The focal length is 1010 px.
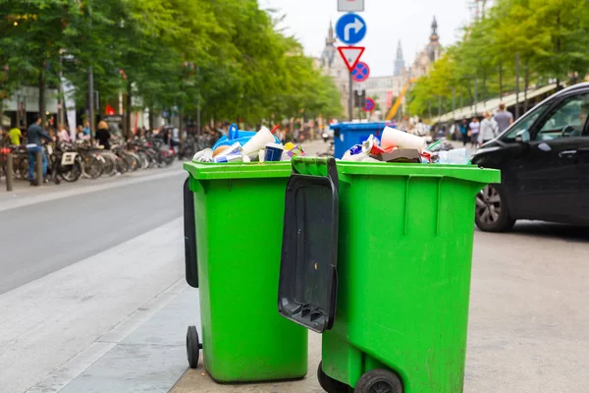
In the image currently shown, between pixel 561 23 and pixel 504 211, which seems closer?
pixel 504 211

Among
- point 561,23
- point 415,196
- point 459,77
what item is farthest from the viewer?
point 459,77

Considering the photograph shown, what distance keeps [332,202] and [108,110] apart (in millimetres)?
51993

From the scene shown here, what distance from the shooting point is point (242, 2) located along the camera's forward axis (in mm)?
46688

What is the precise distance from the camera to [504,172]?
39.9 feet

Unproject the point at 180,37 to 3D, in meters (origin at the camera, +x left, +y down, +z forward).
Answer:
(4.19, -5.81, 36.91)

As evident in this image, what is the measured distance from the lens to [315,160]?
4348 mm

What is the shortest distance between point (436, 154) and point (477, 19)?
180ft

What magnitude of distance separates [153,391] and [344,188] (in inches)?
58.4

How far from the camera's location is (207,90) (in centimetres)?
4506

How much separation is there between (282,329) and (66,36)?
21.6 m

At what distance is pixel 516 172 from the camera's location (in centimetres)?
1195

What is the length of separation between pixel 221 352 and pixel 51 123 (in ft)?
138

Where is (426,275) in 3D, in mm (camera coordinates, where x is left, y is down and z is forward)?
(-555, 332, 4234)

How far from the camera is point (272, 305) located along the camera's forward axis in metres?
4.94

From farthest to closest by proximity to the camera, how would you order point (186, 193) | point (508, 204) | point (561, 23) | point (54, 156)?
point (561, 23), point (54, 156), point (508, 204), point (186, 193)

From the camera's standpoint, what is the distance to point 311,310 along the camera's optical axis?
4465 millimetres

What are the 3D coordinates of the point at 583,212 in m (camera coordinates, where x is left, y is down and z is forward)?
(-3.23, 0.18, 11.24)

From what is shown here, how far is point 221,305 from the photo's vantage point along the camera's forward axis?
16.1ft

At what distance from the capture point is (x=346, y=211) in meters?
4.33

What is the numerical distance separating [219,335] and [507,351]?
194 centimetres

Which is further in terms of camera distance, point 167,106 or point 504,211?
point 167,106
